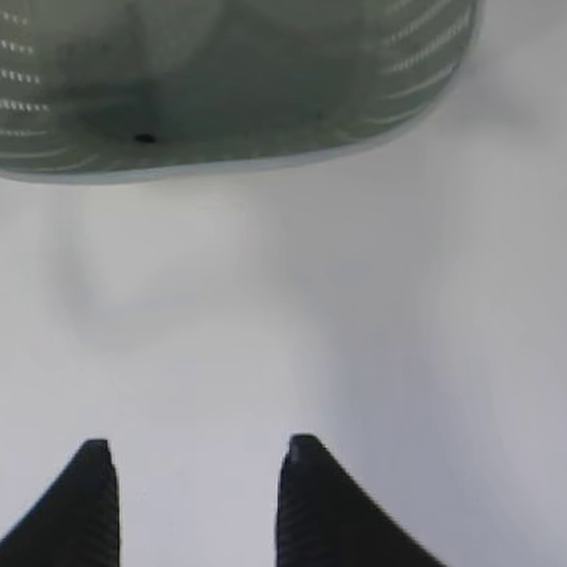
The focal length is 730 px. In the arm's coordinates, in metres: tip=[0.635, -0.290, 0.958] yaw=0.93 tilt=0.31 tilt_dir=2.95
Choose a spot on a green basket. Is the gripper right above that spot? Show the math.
Green basket: pixel (45, 75)
Going straight down, the gripper lands at: (243, 311)
Gap right in the picture ~ -0.074 m
Gap up in the picture ~ 0.087 m
Picture right, in the arm's axes = (cos(yaw), sin(yaw)) = (cos(0.93), sin(0.93)) = (0.598, 0.802)
Picture up, in the arm's axes = (-sin(yaw), cos(yaw)) = (-0.802, 0.598)
Move = gap right * picture right + gap up * picture up = -0.074 * (0.598, 0.802) + 0.087 * (-0.802, 0.598) = (-0.114, -0.007) m
Target = tip + move = (0.635, -0.290) + (-0.114, -0.007) = (0.521, -0.297) m
Distance to move = sqrt((-0.114)**2 + (-0.007)**2) = 0.114 m
Lined up (within 0.02 m)? 0.114 >= 0.02, so no
